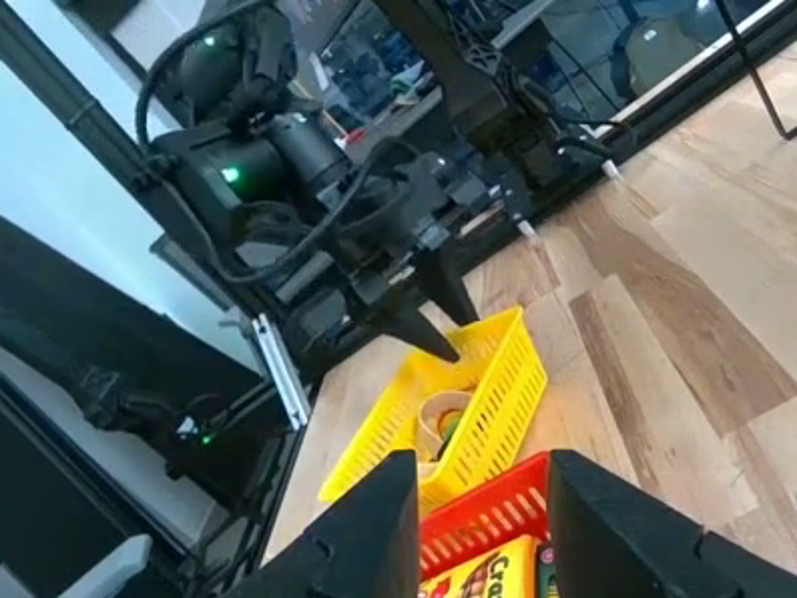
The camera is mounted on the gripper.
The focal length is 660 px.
how far is the hand from the yellow basket at pixel x=496, y=364 at the finger tips
(A) 1247mm
(B) 144mm
(C) 296mm
(D) 607mm
=> C
how far is the hand from the red basket at pixel x=496, y=512 at the finger tips
(A) 142mm
(B) 206mm
=> B
